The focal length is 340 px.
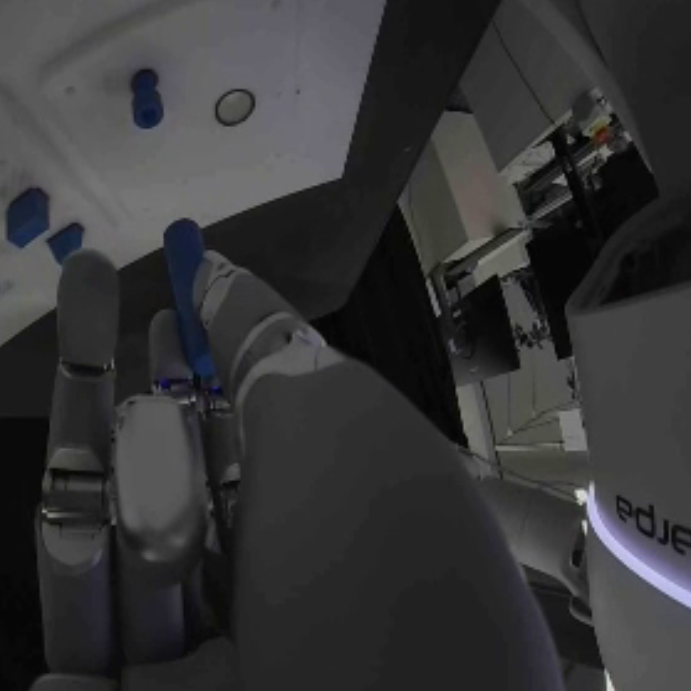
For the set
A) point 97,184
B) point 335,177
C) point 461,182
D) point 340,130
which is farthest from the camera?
point 461,182

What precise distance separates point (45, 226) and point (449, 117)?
1.601 metres

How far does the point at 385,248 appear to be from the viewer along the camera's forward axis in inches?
59.52

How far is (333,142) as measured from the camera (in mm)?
242

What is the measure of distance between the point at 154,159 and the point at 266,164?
3.20 inches

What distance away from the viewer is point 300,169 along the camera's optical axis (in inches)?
9.98

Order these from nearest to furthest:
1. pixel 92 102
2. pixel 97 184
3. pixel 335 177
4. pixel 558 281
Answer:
pixel 92 102 < pixel 97 184 < pixel 335 177 < pixel 558 281

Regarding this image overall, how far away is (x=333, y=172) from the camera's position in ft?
0.914

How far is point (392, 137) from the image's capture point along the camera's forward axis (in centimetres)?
26.9

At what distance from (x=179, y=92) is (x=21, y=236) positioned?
0.100 metres

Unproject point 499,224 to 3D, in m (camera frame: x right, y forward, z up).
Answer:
(0.726, 1.502, 0.475)

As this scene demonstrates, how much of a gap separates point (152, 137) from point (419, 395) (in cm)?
149.1

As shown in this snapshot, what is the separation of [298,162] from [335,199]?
8.4cm

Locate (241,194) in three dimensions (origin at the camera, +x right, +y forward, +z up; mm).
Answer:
(-76, 241, 95)

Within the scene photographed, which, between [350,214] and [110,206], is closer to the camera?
[110,206]

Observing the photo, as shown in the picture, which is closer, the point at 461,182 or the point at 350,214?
the point at 350,214

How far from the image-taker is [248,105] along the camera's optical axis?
167 millimetres

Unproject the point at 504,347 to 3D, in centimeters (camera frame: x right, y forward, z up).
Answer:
(75.4, 152.2, 1.4)

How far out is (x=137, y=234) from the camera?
8.22 inches

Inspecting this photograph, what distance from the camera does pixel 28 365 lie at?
0.843ft

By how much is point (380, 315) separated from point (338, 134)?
4.228ft

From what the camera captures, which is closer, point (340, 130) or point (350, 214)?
point (340, 130)

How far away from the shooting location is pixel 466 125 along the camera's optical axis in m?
1.419
